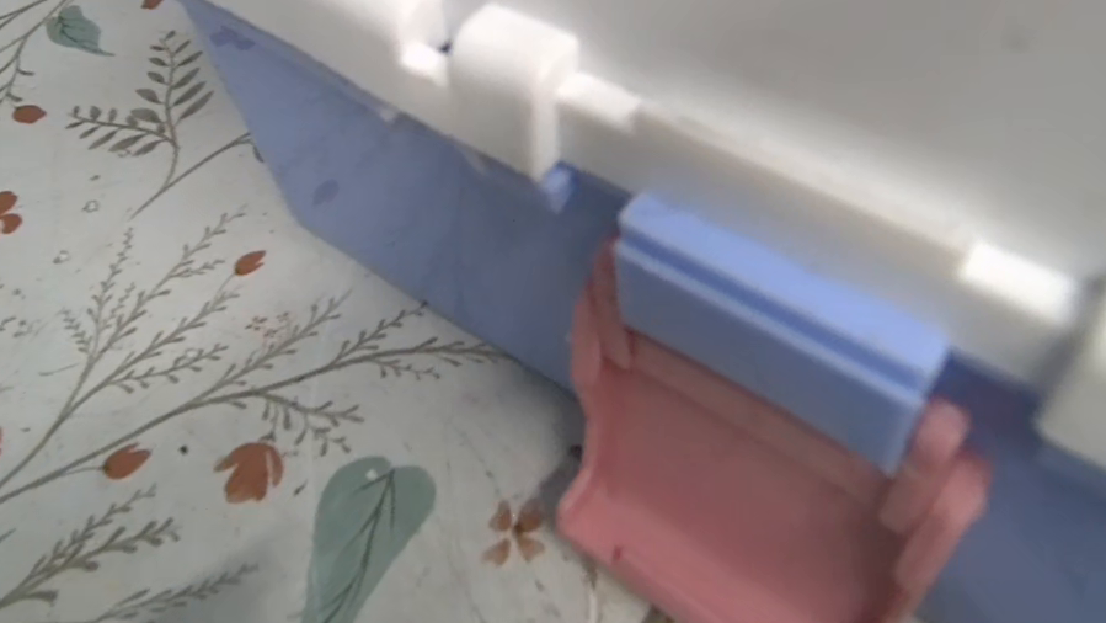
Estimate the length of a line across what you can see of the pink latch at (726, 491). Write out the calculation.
True span ≈ 4.5 cm
Edge pixels: (586, 427), (929, 585)
Span in the image = √((929 − 586)² + (585 − 427)²) = 378 px
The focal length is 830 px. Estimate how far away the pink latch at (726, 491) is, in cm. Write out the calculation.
Depth = focal length × true span / span in the image = 830 × 4.5 / 378 = 9.9 cm
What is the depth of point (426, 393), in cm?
15.6
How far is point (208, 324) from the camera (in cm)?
17.0
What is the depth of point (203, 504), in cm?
14.5
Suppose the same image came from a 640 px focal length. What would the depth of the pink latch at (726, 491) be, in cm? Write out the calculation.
Depth = focal length × true span / span in the image = 640 × 4.5 / 378 = 7.6 cm
